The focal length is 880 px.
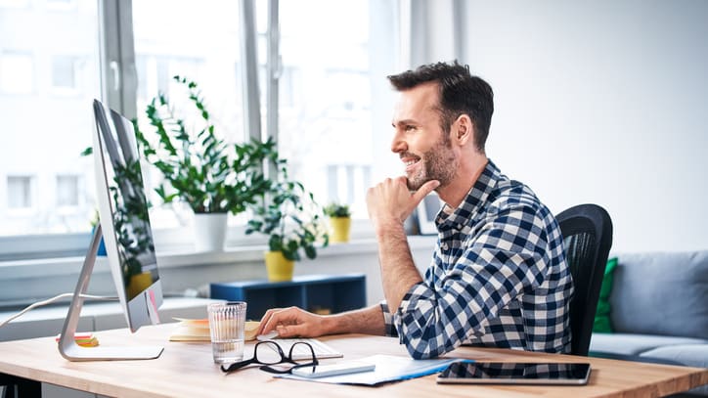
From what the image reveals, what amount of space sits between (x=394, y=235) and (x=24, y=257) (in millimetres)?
2305

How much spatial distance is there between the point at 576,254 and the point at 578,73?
2.94 m

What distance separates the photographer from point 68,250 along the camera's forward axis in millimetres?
3859

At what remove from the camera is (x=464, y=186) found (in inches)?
83.0

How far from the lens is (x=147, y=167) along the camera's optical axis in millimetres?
4180

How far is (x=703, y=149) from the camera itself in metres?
4.21

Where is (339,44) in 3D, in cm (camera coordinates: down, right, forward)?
(-90, -8, 512)

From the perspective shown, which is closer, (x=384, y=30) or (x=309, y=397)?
(x=309, y=397)

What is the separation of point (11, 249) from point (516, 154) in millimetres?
2750

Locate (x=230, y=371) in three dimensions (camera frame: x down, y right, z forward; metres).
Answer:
(0.31, -0.22, 1.59)

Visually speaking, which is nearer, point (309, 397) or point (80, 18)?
point (309, 397)

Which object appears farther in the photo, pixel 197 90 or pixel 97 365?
pixel 197 90

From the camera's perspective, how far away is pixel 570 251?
6.61ft

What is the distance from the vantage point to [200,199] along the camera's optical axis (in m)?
4.05

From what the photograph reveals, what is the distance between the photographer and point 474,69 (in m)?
5.23

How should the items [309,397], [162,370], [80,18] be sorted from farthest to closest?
[80,18]
[162,370]
[309,397]

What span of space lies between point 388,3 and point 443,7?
335 mm

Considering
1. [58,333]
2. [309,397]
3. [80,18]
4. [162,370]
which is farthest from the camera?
[80,18]

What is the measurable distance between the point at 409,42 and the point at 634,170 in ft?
5.19

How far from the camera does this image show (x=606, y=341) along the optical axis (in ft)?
12.7

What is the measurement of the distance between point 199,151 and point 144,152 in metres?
0.40

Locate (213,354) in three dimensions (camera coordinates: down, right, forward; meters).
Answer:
(0.30, -0.27, 1.73)

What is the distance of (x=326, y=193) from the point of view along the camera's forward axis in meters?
5.04
